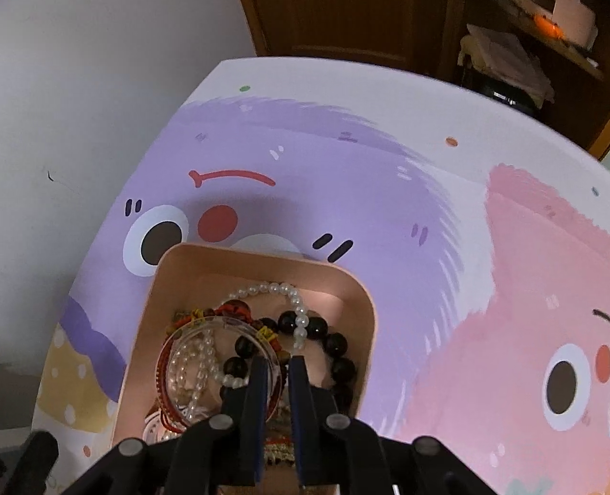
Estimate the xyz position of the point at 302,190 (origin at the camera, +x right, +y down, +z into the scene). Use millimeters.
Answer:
(-2, -45, 228)

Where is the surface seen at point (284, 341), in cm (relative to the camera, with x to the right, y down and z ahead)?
(-1.2, 5.7, 17.3)

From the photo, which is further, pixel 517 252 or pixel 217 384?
pixel 517 252

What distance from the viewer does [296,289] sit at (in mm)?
181

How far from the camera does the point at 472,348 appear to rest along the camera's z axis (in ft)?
0.539

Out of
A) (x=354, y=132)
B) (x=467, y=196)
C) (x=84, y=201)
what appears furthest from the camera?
(x=84, y=201)

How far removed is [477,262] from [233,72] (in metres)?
0.349

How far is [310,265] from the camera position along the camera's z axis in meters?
0.154

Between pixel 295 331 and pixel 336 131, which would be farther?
pixel 336 131

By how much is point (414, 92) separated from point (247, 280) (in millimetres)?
270

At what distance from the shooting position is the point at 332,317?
179mm

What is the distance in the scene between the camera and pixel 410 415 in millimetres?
150

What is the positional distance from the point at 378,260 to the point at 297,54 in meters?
1.401

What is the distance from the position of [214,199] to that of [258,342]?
0.479ft

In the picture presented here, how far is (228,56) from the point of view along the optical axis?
103.2 centimetres

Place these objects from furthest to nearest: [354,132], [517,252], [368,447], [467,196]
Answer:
[354,132] > [467,196] > [517,252] > [368,447]

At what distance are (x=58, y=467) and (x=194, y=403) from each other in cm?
18.5

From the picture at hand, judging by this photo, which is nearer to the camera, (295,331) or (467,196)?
(295,331)

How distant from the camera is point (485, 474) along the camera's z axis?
0.405ft

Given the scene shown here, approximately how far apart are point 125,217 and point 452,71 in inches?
54.19

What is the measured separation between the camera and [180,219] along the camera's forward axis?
22.8 cm

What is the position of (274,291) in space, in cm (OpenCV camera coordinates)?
(-2.0, 2.8, 18.7)

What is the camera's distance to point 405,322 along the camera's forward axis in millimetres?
177
